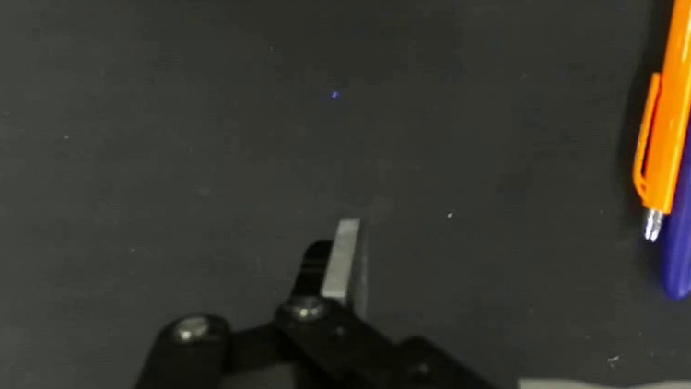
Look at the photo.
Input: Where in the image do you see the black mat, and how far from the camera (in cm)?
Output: (x=424, y=110), 21.1 cm
